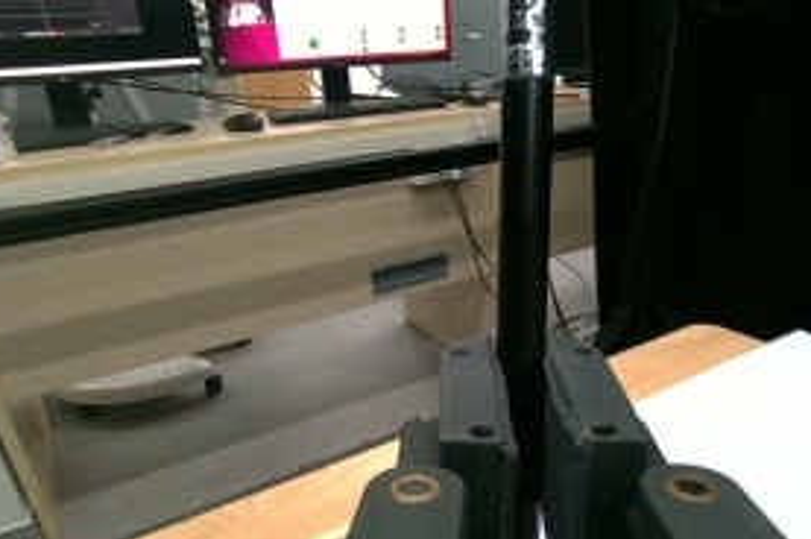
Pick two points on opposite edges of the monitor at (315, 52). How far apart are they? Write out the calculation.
Real size: about 60.9 cm
Endpoints: (215, 52), (449, 52)
Size in pixels = 449 - 215 = 234 px
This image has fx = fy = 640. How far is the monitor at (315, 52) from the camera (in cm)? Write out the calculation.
Distance from the camera = focal length * real size / size in pixels = 640 * 60.9 / 234 = 166.6 cm
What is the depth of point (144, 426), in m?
1.76
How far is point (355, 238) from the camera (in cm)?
147.1
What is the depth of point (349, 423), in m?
1.70
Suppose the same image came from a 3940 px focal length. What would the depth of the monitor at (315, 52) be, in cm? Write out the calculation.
Distance from the camera = focal length * real size / size in pixels = 3940 * 60.9 / 234 = 1025.4 cm
